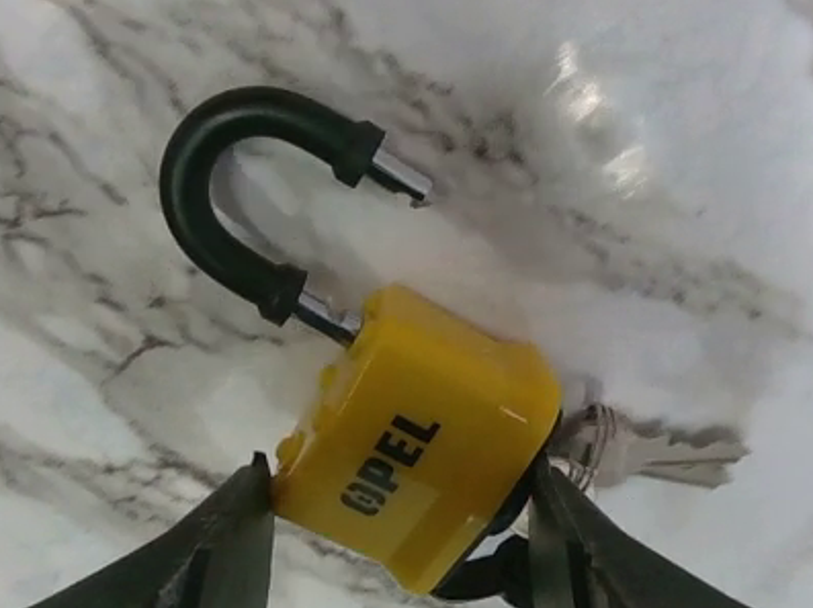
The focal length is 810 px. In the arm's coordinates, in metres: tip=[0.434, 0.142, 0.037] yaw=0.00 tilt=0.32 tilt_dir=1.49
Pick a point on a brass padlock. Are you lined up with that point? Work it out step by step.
Brass padlock: at (426, 424)
Where the gripper would land: (402, 479)
Error right in the picture ≈ 0.005 m
Error up in the picture ≈ 0.017 m
Picture right, in the arm's axes = (cos(yaw), sin(yaw)) = (cos(0.00), sin(0.00)) = (1.000, 0.000)
Picture up, in the arm's axes = (-sin(yaw), cos(yaw)) = (0.000, 1.000)
Move = error right × picture right + error up × picture up = 0.005 × (1.000, 0.000) + 0.017 × (0.000, 1.000) = (0.005, 0.017) m
Goal = tip + move = (0.434, 0.142) + (0.005, 0.017) = (0.439, 0.159) m
Length of the move = √(0.005² + 0.017²) = 0.018 m
Lined up (within 0.02 m)? 0.018 < 0.02, so yes
